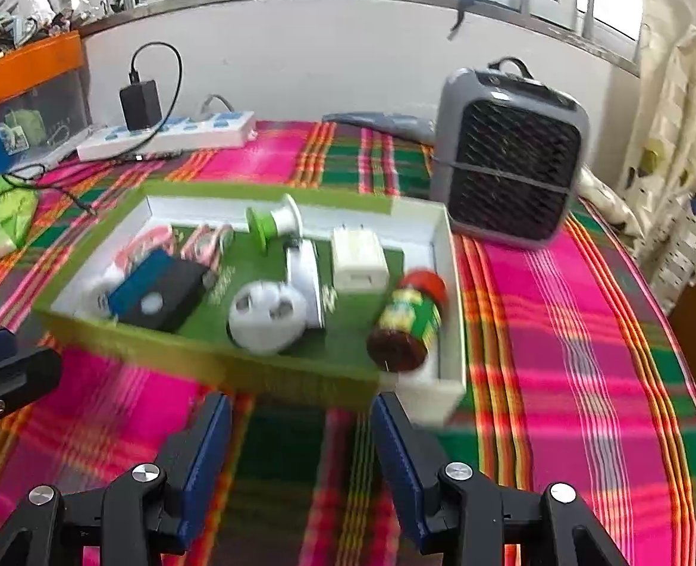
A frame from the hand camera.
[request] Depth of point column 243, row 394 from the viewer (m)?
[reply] Along the camera's viewing axis, point column 243, row 394 is 0.170 meters out.
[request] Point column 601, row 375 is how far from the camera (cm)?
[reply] The distance between the lens and point column 601, row 375 is 19.2 centimeters.
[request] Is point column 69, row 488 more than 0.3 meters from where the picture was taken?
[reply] nope
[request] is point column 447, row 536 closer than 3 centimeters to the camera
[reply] nope
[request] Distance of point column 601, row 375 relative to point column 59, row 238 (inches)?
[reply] The distance from point column 59, row 238 to point column 601, row 375 is 17.6 inches.
